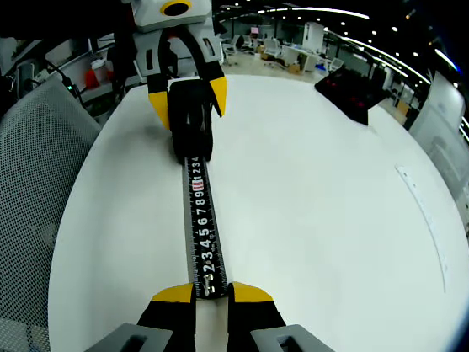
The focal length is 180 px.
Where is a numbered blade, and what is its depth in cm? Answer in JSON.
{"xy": [207, 269], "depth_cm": 12.3}
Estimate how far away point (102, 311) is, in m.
0.105
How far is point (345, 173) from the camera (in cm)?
19.5
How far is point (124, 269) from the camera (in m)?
0.131
